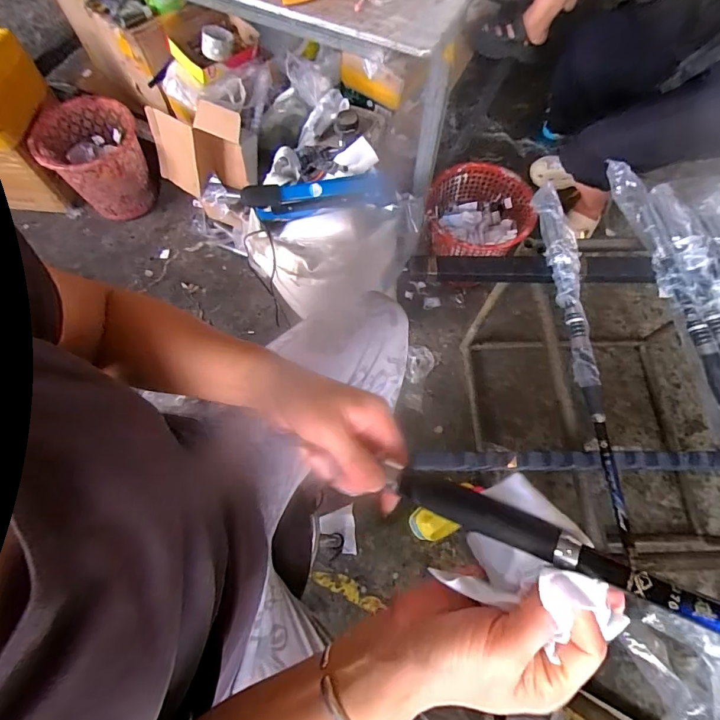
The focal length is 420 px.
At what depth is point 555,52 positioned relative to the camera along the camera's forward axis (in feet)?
3.964

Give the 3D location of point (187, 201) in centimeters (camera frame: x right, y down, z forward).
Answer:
(-56.4, -51.8, 137.4)

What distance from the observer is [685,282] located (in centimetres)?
67.3

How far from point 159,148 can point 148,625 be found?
132.8 cm

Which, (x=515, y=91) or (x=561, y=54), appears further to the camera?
(x=515, y=91)

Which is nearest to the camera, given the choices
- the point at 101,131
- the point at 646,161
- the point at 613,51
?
the point at 646,161

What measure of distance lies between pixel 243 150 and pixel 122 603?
1110mm

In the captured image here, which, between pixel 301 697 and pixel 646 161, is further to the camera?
pixel 646 161

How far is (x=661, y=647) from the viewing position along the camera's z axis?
49.2cm

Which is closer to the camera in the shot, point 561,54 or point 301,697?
point 301,697

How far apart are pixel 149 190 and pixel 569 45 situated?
1309mm

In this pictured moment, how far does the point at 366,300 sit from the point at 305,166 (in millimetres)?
502

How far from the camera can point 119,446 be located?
0.257 meters

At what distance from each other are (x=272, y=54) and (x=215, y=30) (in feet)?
0.537

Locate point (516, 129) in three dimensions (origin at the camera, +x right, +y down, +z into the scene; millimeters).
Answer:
(542, -798, 1459)

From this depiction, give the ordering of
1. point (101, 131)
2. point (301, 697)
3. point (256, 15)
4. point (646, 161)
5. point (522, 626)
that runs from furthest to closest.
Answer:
1. point (101, 131)
2. point (646, 161)
3. point (256, 15)
4. point (301, 697)
5. point (522, 626)

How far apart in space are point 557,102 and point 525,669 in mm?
1547

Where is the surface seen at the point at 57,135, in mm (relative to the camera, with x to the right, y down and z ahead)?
(-875, -648, 1215)

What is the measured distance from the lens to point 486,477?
38.13 inches

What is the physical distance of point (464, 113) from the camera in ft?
4.857

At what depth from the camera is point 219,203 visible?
4.065ft

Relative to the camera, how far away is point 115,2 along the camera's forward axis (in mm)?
1100

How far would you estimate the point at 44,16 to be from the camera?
69.11 inches
